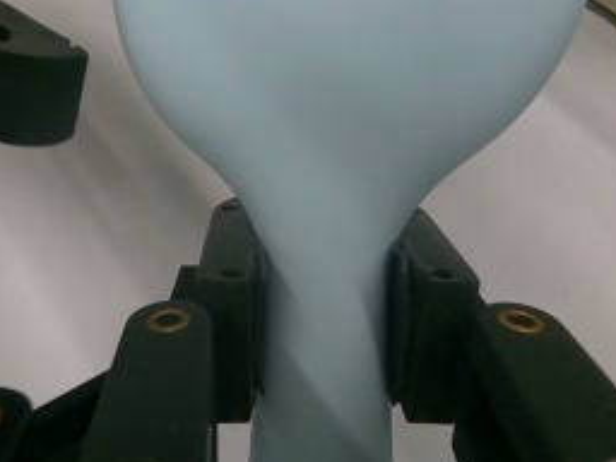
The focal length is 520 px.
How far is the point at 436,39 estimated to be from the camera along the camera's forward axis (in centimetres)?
6.5

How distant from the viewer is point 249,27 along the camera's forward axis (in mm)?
63

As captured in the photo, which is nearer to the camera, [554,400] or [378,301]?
[554,400]

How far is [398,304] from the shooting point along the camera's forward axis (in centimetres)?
8.1

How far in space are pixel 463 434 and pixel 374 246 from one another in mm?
29

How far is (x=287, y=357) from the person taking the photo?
0.271ft

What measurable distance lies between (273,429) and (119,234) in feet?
0.39

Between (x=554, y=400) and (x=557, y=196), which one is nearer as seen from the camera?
(x=554, y=400)

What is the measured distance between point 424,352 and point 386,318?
0.01 m

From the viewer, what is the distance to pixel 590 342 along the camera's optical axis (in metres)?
0.17

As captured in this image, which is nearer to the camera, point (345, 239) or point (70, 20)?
point (345, 239)

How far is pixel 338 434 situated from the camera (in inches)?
3.27

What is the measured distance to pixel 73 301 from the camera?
17.2 cm

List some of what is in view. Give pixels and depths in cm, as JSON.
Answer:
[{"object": "hairbrush", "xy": [342, 83], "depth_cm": 6.7}]

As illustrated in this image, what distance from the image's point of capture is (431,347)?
7.6 cm

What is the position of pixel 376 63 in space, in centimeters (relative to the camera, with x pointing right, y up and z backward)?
(0.8, 2.1, -6.6)

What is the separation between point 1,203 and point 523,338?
18.6 cm

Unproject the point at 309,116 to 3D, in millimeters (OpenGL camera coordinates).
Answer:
(0, 15, -69)
